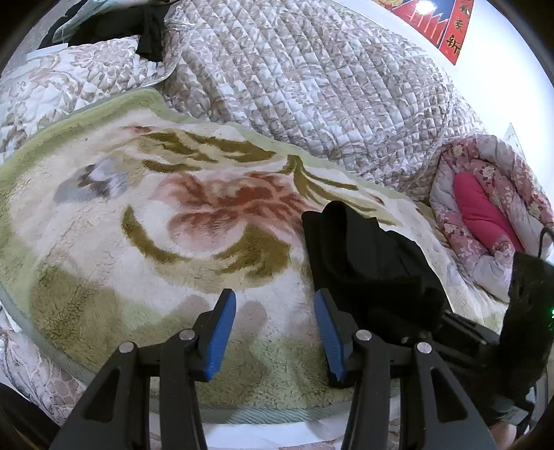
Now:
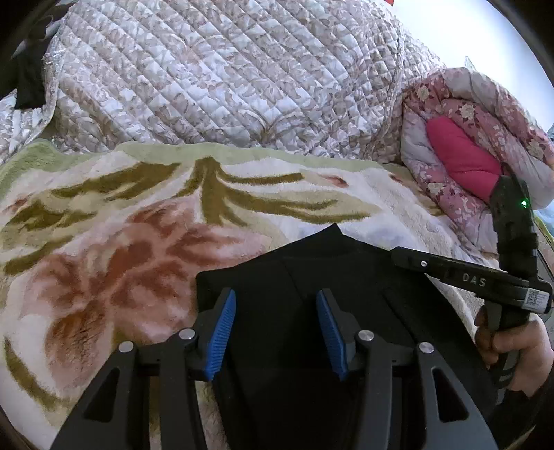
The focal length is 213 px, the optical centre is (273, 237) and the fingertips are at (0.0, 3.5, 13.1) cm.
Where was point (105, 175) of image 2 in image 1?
[225, 139]
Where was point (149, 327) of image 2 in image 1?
[274, 229]
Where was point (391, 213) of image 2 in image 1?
[410, 231]
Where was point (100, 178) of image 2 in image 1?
[222, 140]
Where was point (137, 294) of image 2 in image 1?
[266, 212]
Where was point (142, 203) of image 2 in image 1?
[252, 168]
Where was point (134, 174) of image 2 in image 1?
[244, 147]
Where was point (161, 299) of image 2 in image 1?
[280, 219]
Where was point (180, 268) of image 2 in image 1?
[288, 209]
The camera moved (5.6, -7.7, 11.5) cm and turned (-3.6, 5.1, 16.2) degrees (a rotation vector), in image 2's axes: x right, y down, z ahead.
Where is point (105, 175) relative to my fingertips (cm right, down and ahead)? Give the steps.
Match in image 1: (225, 139)
Lens distortion: too large to triangulate
Estimated depth: about 20.1 cm
Right of the camera: about -21.5 cm
Down from the camera: about -8.0 cm
From the fingertips = (right, down, depth) - fingertips = (-21.5, -8.0, 20.1) - (0.0, 3.5, 13.1) = (-21.5, -11.5, 7.0) cm
Would the fingertips close on that exact spot? no
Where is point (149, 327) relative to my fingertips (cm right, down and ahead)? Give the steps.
Match in image 1: (274, 229)
Lens distortion: too large to triangulate
Estimated depth: about 11.1 cm
Right of the camera: about -8.0 cm
Down from the camera: about 5.7 cm
From the fingertips = (right, down, depth) - fingertips = (-8.0, 5.7, 11.1) - (0.0, 3.5, 13.1) = (-8.0, 2.2, -2.0) cm
Would the fingertips close on that exact spot? no
